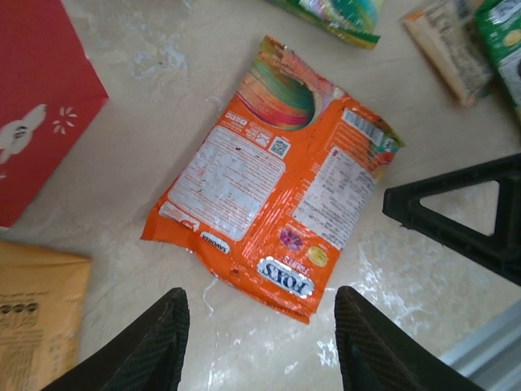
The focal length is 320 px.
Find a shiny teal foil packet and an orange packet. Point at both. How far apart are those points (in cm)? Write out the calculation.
Shiny teal foil packet: pixel (350, 19), depth: about 24.3 cm
Orange packet: pixel (266, 203), depth: about 21.3 cm
Offset across the image: about 15.5 cm
Depth offset = 24.3 - 21.3 = 3.0 cm
Distance = sqrt(offset across the image^2 + depth offset^2) = sqrt(15.5^2 + 3.0^2) = 15.8 cm
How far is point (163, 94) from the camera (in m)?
0.231
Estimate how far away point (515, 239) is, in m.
0.156
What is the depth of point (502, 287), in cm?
27.4
